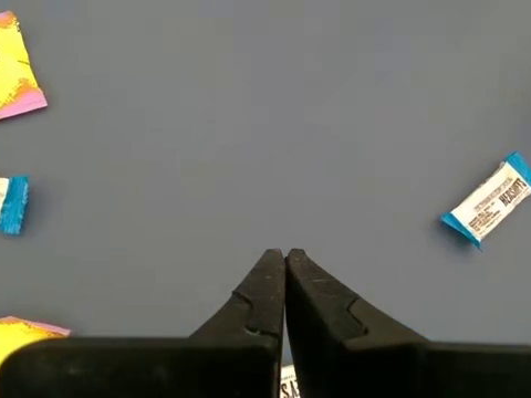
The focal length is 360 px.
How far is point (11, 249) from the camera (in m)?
0.20
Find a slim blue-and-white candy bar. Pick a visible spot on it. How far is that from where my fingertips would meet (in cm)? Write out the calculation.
Where the fingertips would meet: at (288, 262), depth ≈ 10.9 cm
Slim blue-and-white candy bar: at (512, 182), depth ≈ 26.2 cm
Forward = object depth − fingertip depth = 26.2 − 10.9 = 15.3 cm
Right of the fingertips ≈ 18.1 cm
Down from the fingertips ≈ -3.2 cm
Distance = √(forward² + right² + down²) = √(15.3² + 18.1² + (-3.2)²) = 23.9 cm
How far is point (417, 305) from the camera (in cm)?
23.0
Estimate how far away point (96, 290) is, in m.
0.20
